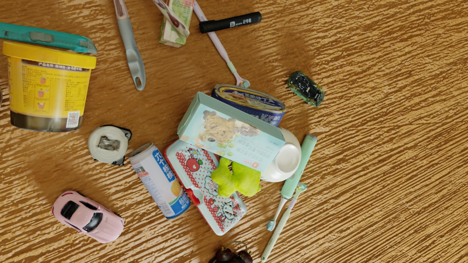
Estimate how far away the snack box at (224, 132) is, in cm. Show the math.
Edges: (185, 113), (276, 156)
Physical size ~ 17.2 cm
Size in pixels = sqrt((276 - 185)**2 + (156 - 113)**2) = 101 px
Focal length ~ 340 px
Depth = focal length * physical size / size in pixels = 340 * 17.2 / 101 = 57.9 cm
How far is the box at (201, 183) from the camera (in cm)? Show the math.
Edges: (177, 139), (233, 227)
Physical size ~ 19.2 cm
Size in pixels = sqrt((233 - 177)**2 + (227 - 139)**2) = 104 px
Depth = focal length * physical size / size in pixels = 340 * 19.2 / 104 = 62.8 cm
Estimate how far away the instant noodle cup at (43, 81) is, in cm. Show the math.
Edges: (7, 66), (95, 66)
Physical size ~ 12.9 cm
Size in pixels = 95 - 7 = 88 px
Depth = focal length * physical size / size in pixels = 340 * 12.9 / 88 = 49.8 cm
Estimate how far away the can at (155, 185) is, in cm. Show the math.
Edges: (138, 147), (181, 214)
Physical size ~ 14.0 cm
Size in pixels = sqrt((181 - 138)**2 + (214 - 147)**2) = 80 px
Depth = focal length * physical size / size in pixels = 340 * 14.0 / 80 = 59.5 cm
